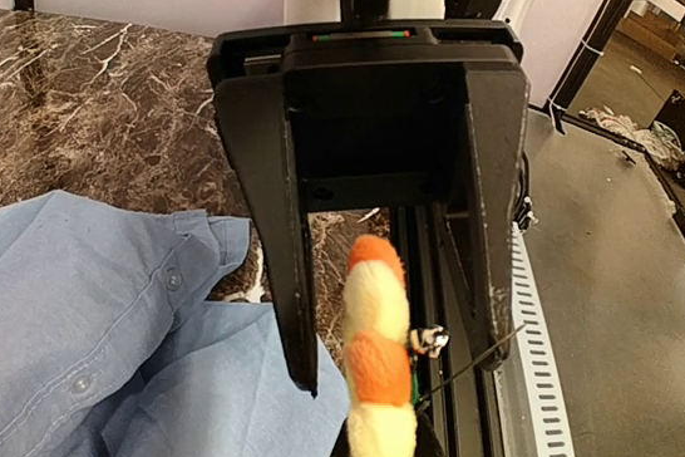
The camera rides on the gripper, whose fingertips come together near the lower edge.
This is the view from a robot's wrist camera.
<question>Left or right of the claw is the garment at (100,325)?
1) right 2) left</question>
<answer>2</answer>
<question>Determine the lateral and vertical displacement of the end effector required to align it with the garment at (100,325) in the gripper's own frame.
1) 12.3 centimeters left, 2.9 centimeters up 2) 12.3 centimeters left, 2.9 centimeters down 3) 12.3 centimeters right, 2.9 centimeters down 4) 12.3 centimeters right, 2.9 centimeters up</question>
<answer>2</answer>
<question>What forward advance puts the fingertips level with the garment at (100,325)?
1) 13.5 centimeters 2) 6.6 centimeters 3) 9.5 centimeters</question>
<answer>2</answer>
